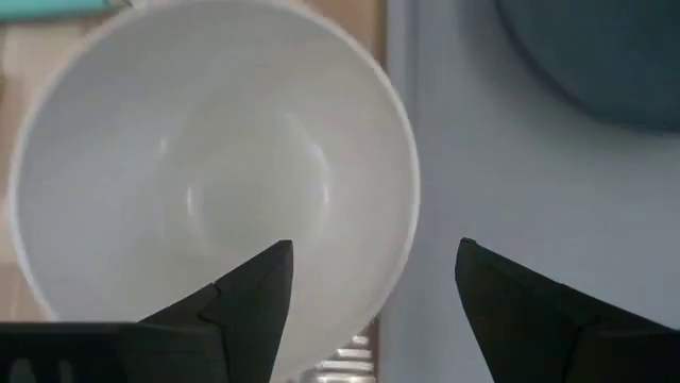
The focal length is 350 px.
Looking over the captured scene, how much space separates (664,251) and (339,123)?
0.204 m

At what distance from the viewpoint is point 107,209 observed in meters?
0.156

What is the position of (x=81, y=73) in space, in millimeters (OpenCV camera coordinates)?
(-101, -46, 132)

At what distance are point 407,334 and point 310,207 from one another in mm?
87

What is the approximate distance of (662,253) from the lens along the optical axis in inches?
7.85

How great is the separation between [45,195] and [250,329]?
11.8 centimetres

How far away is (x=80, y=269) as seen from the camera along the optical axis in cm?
13.7

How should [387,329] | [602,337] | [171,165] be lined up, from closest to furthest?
[602,337] → [387,329] → [171,165]

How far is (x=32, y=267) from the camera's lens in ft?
0.406

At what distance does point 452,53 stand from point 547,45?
0.177ft

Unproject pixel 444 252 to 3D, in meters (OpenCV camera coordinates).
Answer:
(0.059, 0.034, 0.197)

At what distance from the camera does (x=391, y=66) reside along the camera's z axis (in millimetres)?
188

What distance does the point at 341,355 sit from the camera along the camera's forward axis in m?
0.193

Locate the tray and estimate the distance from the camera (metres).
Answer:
(466, 138), 0.204 metres

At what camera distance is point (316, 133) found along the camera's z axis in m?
0.190

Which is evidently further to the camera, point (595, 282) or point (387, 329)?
point (595, 282)

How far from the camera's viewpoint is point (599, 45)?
0.665 ft

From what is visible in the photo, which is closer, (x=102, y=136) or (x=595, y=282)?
(x=102, y=136)
